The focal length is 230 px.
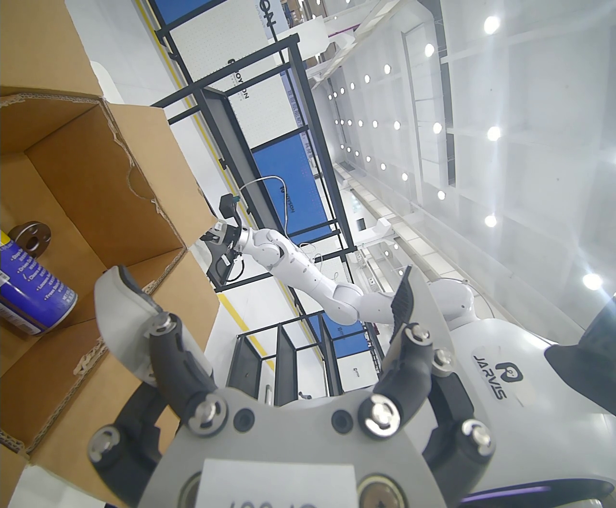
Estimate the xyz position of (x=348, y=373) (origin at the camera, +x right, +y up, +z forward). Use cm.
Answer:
(107.4, -229.2, 453.2)

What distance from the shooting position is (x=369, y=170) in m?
6.95

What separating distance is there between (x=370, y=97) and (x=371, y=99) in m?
0.06

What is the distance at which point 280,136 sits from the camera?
2.74m

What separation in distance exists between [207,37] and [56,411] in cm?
324.1

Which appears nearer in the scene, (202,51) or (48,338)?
(48,338)

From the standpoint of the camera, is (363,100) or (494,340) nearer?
(494,340)

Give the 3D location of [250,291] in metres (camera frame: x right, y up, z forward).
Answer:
(-0.494, -0.367, 2.555)

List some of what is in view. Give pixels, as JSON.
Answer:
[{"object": "can", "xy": [33, 298]}]

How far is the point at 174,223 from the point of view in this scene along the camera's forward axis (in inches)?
14.37

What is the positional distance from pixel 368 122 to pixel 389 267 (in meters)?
4.03

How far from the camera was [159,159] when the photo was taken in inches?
14.33

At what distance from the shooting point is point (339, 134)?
21.427 feet

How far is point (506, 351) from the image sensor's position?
34.9cm

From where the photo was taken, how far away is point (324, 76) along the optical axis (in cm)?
583.3

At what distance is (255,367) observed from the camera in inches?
77.63

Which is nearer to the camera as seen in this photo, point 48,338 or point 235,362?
point 48,338

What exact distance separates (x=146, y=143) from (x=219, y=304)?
0.29 m
